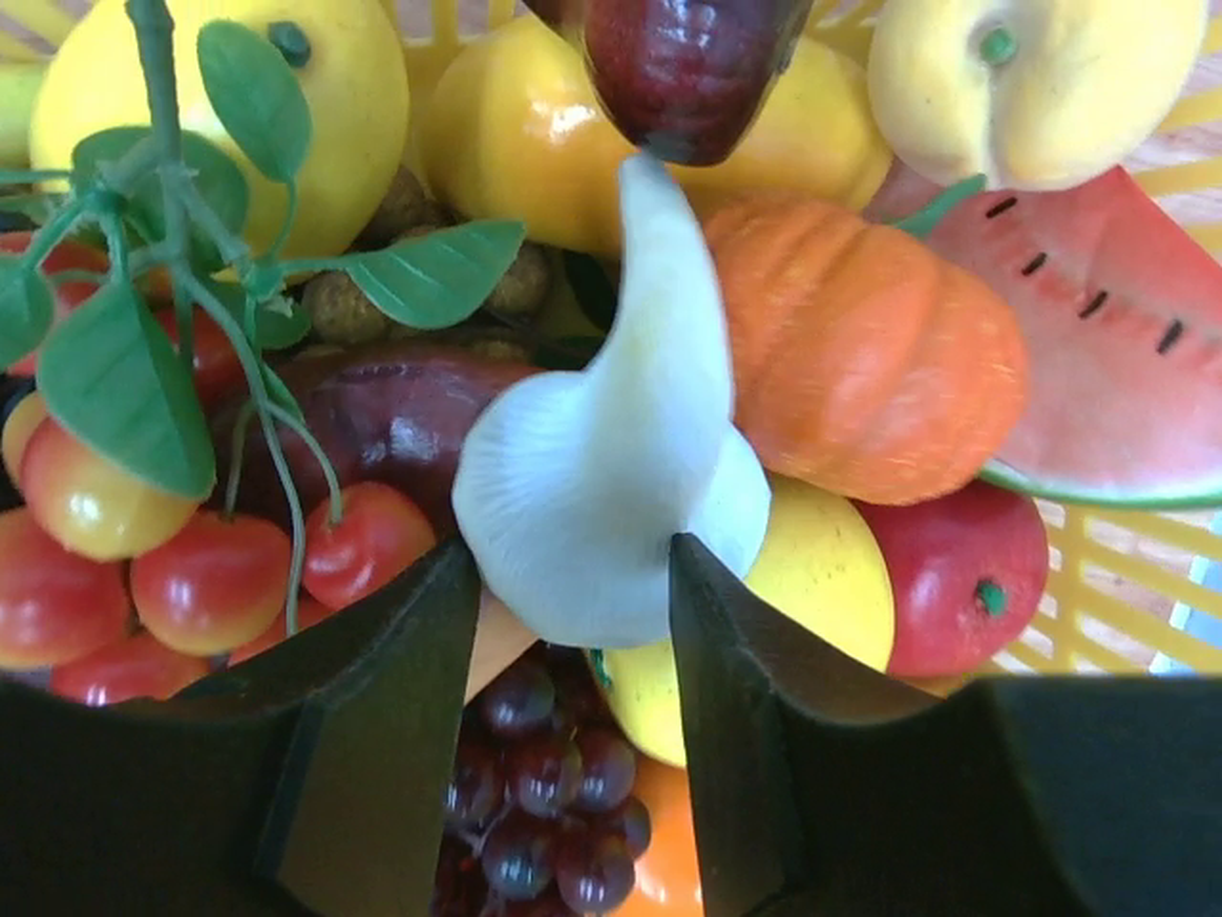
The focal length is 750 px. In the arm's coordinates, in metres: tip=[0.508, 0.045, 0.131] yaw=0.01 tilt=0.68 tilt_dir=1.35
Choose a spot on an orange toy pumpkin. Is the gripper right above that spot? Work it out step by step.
Orange toy pumpkin: pixel (881, 362)
Where the gripper would land: (573, 551)
Offset right in the picture ≈ 0.055 m
Offset up in the picture ≈ 0.038 m
Picture right, in the arm's axes = (cos(yaw), sin(yaw)) = (cos(0.01), sin(0.01)) = (1.000, 0.010)
Picture up, in the arm's axes = (-sin(yaw), cos(yaw)) = (-0.010, 1.000)
Move = offset right × picture right + offset up × picture up = 0.055 × (1.000, 0.010) + 0.038 × (-0.010, 1.000) = (0.055, 0.039) m
Goal = tip + move = (0.508, 0.045) + (0.055, 0.039) = (0.563, 0.084) m
Distance to move = √(0.055² + 0.039²) = 0.067 m
Lined up (within 0.02 m)? 0.067 ≥ 0.02, so no
